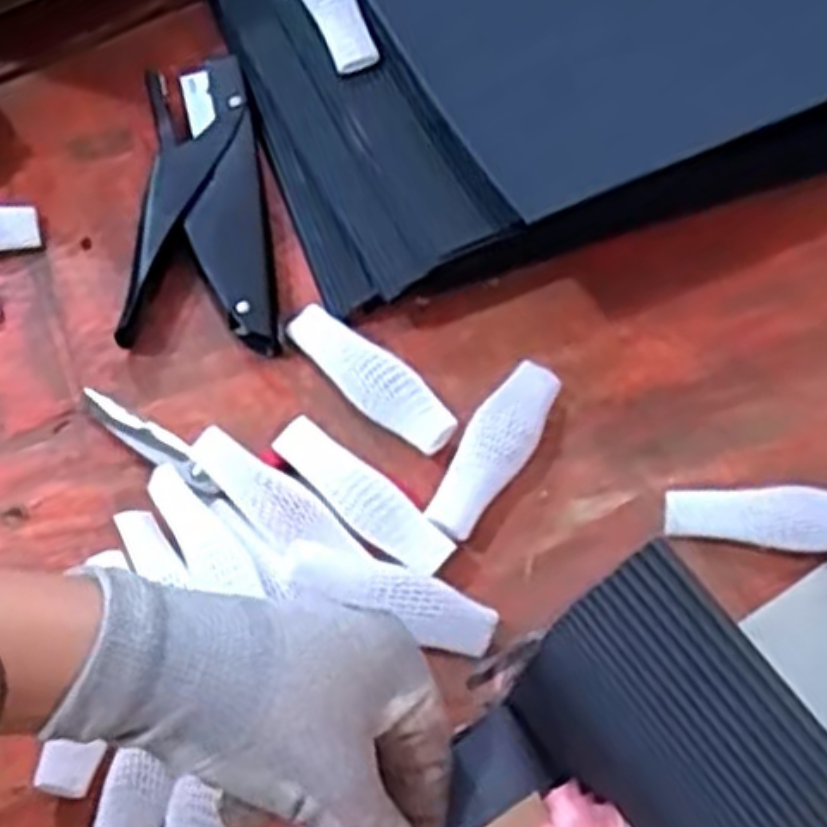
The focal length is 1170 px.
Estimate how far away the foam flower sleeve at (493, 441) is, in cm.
49.9
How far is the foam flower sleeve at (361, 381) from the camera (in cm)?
51.7
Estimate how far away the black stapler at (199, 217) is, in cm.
54.9
